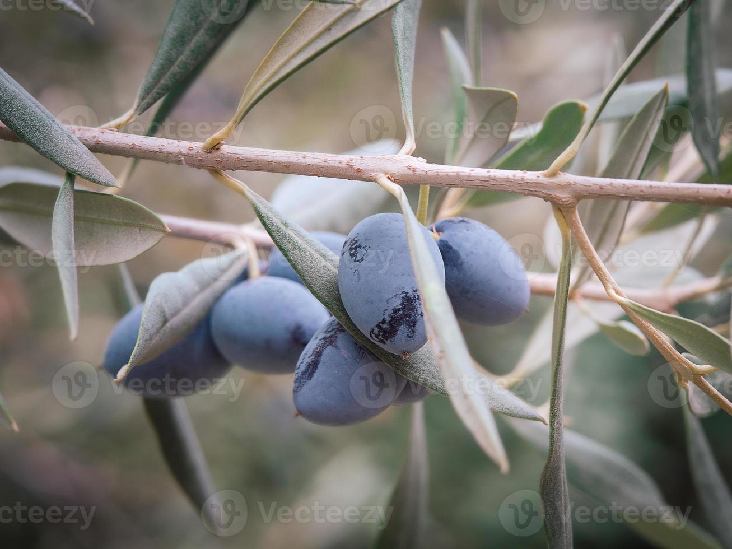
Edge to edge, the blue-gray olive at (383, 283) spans 15 mm.
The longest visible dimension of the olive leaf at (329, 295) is 62 mm.
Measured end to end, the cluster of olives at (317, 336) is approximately 72 mm.
